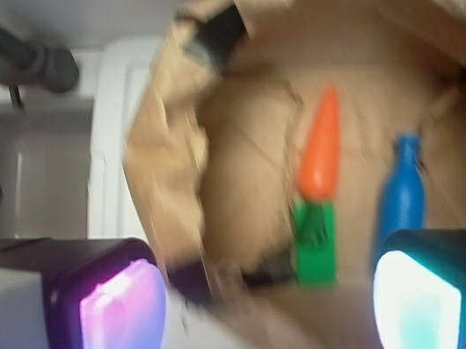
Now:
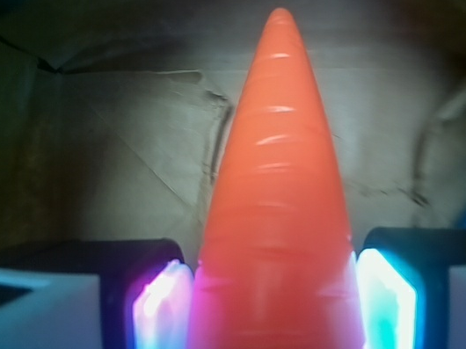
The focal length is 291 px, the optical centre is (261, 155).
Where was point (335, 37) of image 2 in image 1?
[367, 62]
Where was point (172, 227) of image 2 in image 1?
[265, 176]
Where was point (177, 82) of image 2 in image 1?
[269, 87]
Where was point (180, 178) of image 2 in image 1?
[270, 146]
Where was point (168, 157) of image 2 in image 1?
[263, 133]
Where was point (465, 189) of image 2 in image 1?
[447, 159]
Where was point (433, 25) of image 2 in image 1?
[428, 56]
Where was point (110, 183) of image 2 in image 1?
[226, 148]
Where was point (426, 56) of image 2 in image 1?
[424, 76]
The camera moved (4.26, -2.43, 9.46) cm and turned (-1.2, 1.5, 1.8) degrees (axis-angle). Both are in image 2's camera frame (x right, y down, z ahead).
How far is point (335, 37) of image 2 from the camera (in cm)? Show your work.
Same point in image 1: (367, 62)
Lens distortion: small
With the camera's turn undone = (367, 62) rotated by (1.2, -1.5, -1.8) degrees = (356, 53)
Parallax in x = 356 − 335 = 21 px
Pixels from centre = 356 − 261 = 95 px
Depth = (focal length × move right − pixels from centre × move ahead) ÷ parallax = (291 × 4.26 − 95 × 9.46) ÷ 21 = (1239.66 − 898.7) ÷ 21 = 340.96 ÷ 21 = 16.2 cm
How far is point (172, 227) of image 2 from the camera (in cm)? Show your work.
Same point in image 1: (265, 176)
Lens distortion: small
With the camera's turn undone = (265, 176) rotated by (1.2, -1.5, -1.8) degrees = (258, 170)
Parallax in x = 258 − 172 = 86 px
Pixels from centre = 258 − 261 = -3 px
Depth = (focal length × move right − pixels from centre × move ahead) ÷ parallax = (291 × 4.26 − (-3) × 9.46) ÷ 86 = (1239.66 − (-28.38)) ÷ 86 = 1268.04 ÷ 86 = 14.7 cm
